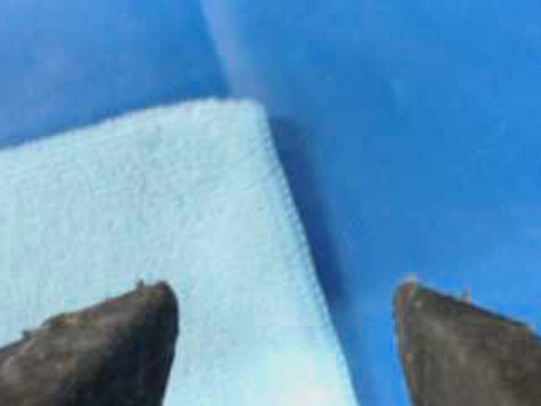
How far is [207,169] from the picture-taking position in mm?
259

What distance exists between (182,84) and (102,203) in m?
0.035

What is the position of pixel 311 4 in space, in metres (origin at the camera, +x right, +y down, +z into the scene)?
(0.010, -0.049, 0.275)

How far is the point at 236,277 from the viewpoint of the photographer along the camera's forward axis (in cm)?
25.3

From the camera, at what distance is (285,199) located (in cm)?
26.1

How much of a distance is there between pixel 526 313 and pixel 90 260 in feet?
0.338

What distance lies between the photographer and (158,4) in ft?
0.887

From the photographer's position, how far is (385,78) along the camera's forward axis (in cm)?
27.3

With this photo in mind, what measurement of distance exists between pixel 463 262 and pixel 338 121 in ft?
0.149

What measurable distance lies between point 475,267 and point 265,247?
0.167 feet

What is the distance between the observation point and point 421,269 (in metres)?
0.261

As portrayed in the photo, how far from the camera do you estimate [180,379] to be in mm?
246

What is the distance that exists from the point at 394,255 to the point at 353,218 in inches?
0.52

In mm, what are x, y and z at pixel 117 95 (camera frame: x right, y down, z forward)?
(-36, -25, 263)

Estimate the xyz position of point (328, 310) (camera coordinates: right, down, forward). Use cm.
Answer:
(1.3, 2.5, 25.5)

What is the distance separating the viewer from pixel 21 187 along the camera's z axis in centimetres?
25.3

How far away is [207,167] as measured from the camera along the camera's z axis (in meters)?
0.259

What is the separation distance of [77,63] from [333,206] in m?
0.069
